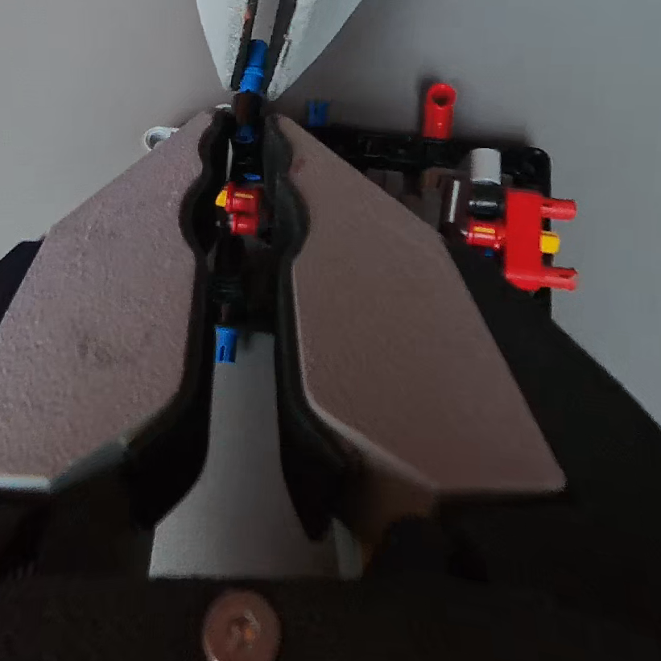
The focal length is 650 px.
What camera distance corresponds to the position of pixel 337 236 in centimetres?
9.7

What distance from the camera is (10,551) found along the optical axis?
6.2 centimetres

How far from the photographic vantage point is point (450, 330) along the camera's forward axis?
3.39 inches

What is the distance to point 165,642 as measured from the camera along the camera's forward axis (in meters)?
0.055

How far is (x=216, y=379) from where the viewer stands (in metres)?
0.167

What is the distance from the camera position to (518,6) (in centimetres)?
18.3

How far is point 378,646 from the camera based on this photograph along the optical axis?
5.7 cm
